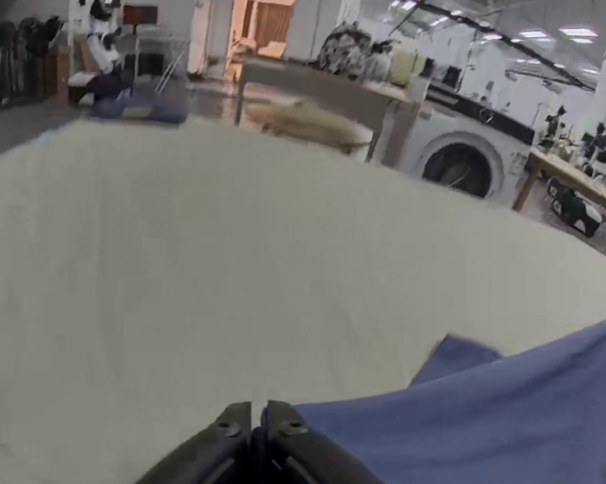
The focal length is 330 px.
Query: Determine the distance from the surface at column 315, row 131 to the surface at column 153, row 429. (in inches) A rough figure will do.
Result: 65 inches
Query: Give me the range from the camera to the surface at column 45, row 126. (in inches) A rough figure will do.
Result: 99 inches
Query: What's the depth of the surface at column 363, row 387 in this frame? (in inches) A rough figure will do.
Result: 13 inches
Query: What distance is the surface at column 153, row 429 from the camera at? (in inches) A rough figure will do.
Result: 9 inches
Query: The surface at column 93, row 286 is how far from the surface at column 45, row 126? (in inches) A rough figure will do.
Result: 136 inches
